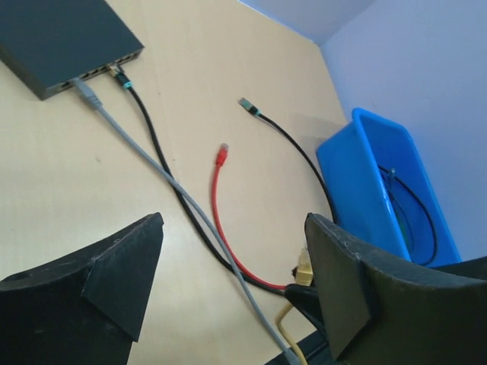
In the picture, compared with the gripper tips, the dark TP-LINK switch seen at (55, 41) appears higher.
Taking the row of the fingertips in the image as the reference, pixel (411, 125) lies above it.
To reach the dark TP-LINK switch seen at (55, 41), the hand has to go left.
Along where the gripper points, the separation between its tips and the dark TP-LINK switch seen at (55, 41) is 24.8 cm.
